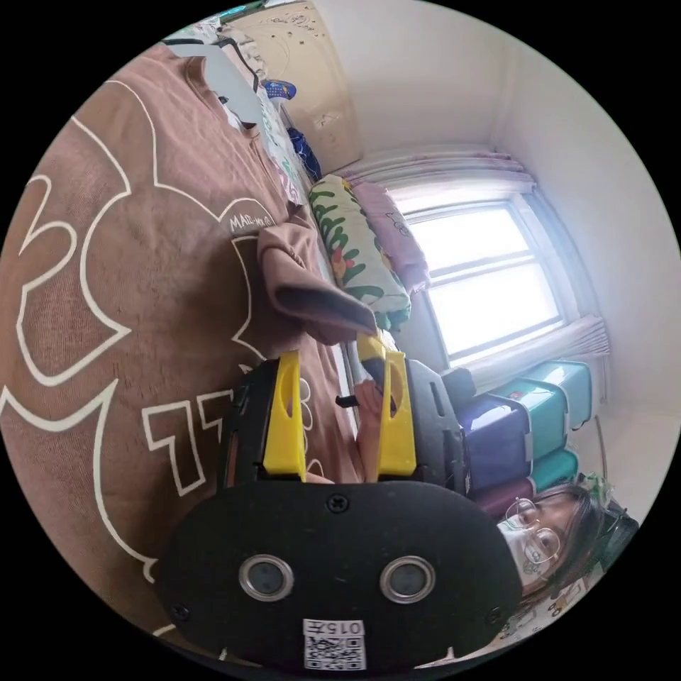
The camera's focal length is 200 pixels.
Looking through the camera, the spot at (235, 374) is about 0.21m away.
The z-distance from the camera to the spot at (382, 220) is 1.40m.
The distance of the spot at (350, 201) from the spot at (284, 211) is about 1.15m.
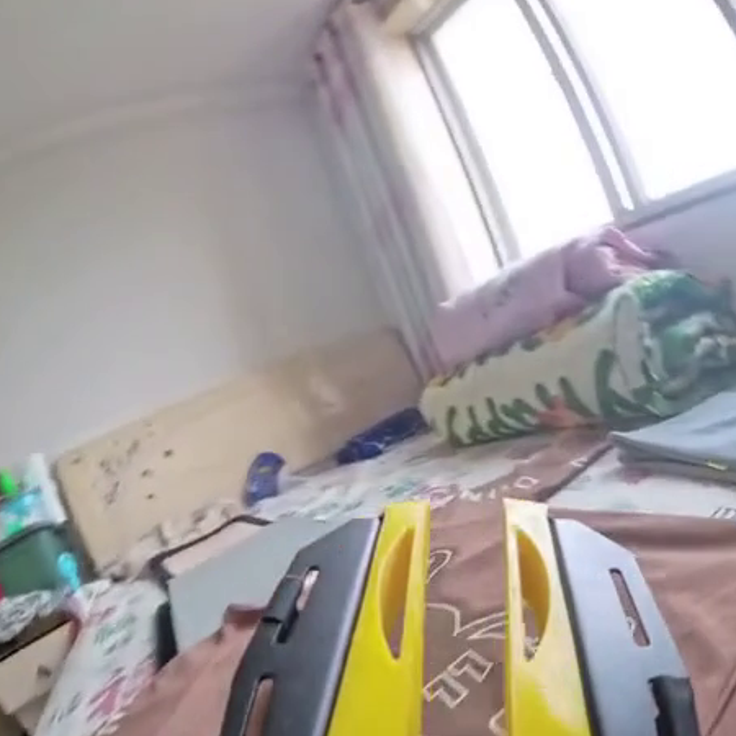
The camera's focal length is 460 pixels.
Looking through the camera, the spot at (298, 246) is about 3.84m away.
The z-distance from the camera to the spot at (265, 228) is 3.75m.
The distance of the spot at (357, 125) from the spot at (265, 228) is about 1.06m.
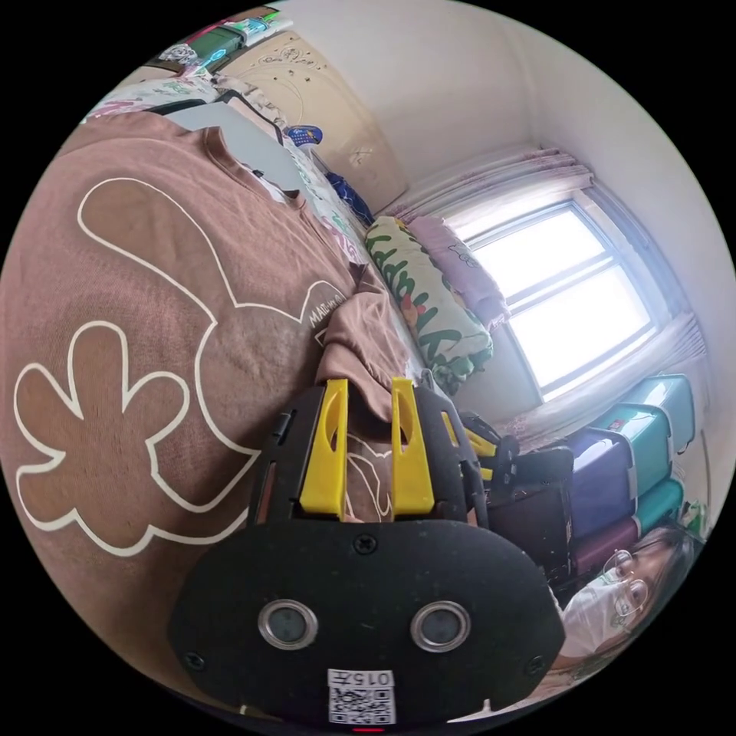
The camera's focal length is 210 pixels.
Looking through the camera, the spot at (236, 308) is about 0.23m away.
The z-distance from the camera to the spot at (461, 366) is 1.36m.
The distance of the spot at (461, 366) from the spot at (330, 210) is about 1.26m.
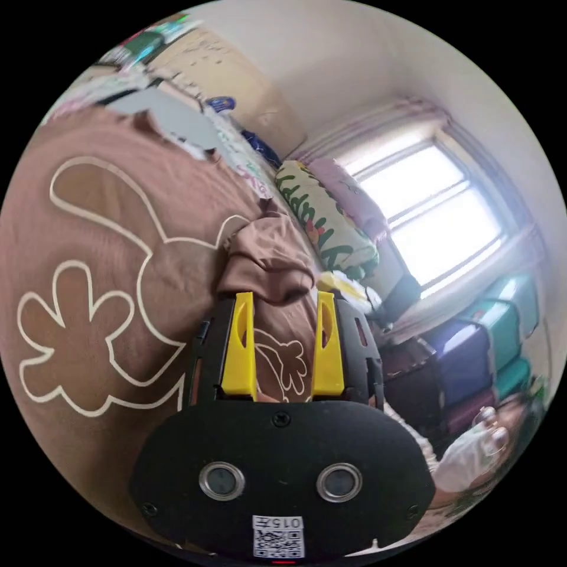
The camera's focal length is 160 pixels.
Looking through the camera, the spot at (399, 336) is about 1.49m away.
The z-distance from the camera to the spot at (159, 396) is 0.13m.
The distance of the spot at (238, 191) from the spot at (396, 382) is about 1.53m.
